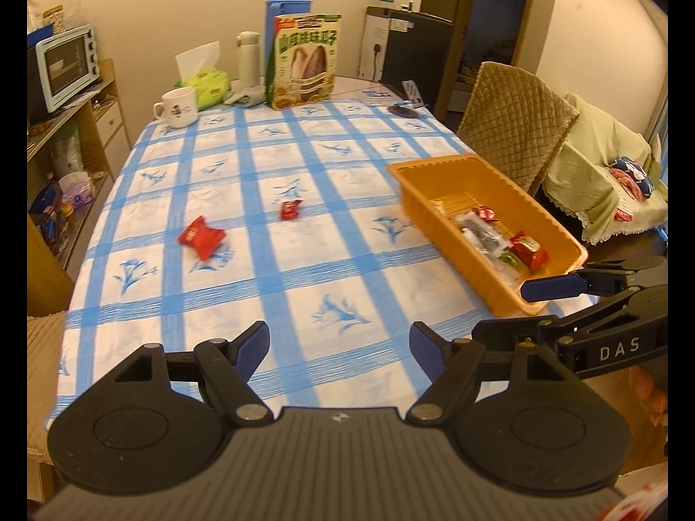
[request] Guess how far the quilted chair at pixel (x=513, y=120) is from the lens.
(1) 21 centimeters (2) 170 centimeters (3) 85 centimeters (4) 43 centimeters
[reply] 3
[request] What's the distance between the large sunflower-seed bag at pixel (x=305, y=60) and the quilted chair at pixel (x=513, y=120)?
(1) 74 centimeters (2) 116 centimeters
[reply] 1
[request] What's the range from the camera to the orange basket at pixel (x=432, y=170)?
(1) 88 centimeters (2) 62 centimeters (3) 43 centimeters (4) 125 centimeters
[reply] 3
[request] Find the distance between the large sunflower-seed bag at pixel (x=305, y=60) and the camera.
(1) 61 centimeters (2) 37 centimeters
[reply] 1
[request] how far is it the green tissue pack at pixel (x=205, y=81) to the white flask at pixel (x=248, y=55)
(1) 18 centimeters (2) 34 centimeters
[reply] 1
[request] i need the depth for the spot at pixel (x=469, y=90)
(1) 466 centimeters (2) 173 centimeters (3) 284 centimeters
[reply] 3
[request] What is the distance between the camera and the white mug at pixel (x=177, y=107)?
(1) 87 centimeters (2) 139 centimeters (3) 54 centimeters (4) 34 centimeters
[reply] 3
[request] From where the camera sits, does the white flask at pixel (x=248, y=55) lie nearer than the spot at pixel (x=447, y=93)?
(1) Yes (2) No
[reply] 1
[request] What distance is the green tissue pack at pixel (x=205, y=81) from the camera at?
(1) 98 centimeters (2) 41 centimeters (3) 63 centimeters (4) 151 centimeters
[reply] 3
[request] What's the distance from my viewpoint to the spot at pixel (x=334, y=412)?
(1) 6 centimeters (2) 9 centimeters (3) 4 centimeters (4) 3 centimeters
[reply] 1
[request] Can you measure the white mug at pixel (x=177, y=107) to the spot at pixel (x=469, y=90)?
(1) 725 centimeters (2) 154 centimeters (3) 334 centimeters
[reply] 3
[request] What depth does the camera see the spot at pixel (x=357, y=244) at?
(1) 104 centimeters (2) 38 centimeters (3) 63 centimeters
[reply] 2
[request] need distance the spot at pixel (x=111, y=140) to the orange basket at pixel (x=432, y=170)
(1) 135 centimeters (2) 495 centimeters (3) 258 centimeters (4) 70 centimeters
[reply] 1
